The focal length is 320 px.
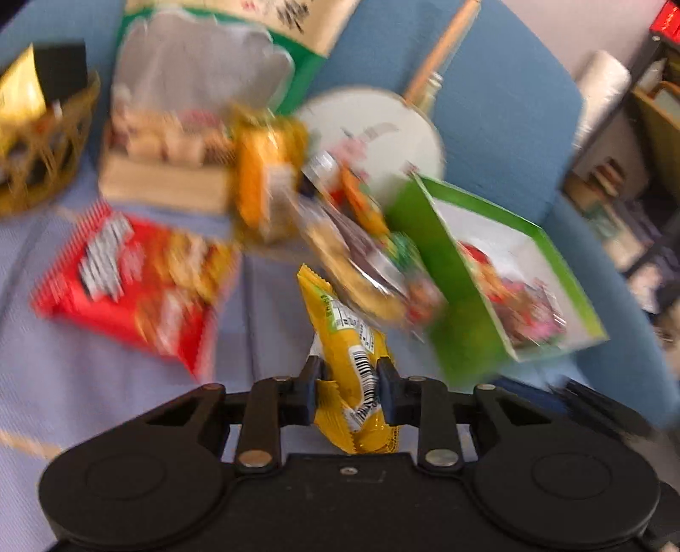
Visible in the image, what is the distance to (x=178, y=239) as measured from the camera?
17.2 centimetres

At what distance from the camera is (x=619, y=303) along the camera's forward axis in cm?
33.4

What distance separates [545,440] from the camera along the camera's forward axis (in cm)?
6.0

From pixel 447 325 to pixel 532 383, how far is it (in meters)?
0.152

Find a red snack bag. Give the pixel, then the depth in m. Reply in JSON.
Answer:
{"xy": [132, 285], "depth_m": 0.137}

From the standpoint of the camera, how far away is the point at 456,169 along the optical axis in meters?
0.351

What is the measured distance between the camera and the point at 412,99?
263mm

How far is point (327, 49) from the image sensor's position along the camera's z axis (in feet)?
0.652

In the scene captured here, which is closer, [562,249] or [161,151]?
[161,151]

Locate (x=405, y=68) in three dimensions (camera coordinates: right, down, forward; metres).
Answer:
(0.056, -0.220, 0.254)

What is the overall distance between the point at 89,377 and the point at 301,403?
11.6cm

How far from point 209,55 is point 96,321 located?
0.178 meters

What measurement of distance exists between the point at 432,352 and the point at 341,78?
10.22 inches

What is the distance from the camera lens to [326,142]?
11.02 inches

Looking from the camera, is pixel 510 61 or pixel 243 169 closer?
pixel 243 169

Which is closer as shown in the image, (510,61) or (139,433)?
(139,433)

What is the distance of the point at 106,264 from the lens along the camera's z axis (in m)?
0.133

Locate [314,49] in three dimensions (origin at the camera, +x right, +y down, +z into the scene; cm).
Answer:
(-2.6, -18.7, 19.2)

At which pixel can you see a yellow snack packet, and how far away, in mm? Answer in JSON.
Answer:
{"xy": [355, 361], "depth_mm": 128}
